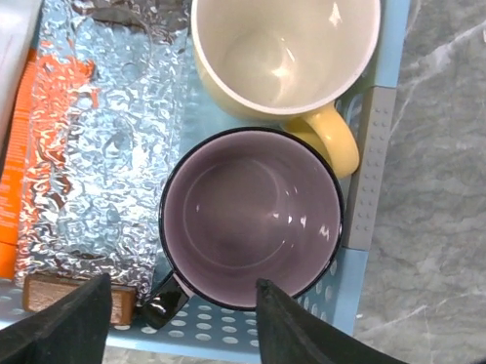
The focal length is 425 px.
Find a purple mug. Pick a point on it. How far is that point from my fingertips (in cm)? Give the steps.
Where the fingertips would meet: at (180, 285), depth ~ 14.9 cm
Purple mug: at (251, 209), depth ~ 24.6 cm
Forward = object depth - fingertip depth = 24.6 - 14.9 = 9.7 cm
Right of the fingertips ~ 3.7 cm
Down from the fingertips ~ -3.2 cm
Distance = sqrt(forward**2 + right**2 + down**2) = sqrt(9.7**2 + 3.7**2 + (-3.2)**2) = 10.9 cm
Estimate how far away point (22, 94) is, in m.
0.27
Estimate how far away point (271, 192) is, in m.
0.24
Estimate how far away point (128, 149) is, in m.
0.24
